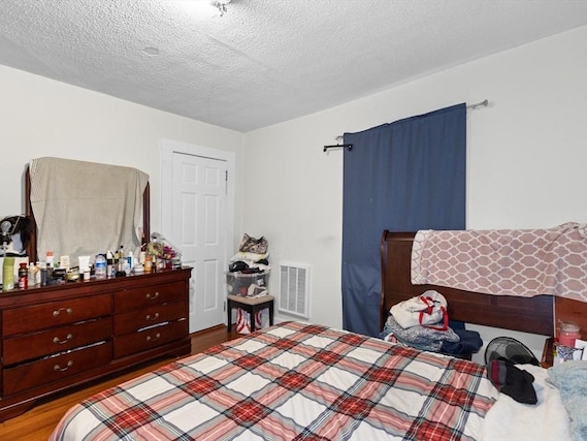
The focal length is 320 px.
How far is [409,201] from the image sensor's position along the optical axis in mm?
2665

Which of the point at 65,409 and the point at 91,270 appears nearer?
the point at 65,409

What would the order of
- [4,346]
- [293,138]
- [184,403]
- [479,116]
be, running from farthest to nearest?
[293,138] > [479,116] > [4,346] > [184,403]

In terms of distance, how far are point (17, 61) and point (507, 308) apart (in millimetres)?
3841

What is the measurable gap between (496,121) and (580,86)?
0.45 meters

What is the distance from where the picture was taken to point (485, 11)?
1.80 metres

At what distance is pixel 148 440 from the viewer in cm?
97

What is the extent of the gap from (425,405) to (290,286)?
7.93 feet

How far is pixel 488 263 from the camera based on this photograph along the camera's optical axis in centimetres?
213

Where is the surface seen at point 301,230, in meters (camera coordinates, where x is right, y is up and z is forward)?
(0.09, -0.11, 3.53)

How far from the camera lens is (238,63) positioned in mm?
2327

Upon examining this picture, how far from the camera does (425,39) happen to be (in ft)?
6.80

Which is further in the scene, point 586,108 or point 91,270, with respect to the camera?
point 91,270

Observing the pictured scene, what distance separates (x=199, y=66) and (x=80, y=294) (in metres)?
1.94

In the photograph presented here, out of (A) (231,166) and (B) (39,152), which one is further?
(A) (231,166)

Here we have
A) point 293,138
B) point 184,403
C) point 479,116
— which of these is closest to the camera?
point 184,403

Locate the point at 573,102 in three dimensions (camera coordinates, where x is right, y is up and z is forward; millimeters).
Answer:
(1727, 728, 2021)

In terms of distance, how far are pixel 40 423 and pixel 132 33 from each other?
2535 mm

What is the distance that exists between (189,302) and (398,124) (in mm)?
2639

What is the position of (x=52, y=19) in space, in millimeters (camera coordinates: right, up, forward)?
(-1398, 1164, 1781)

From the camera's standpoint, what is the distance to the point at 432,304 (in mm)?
2199

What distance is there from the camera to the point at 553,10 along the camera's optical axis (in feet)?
5.96

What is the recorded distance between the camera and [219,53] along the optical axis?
2171mm
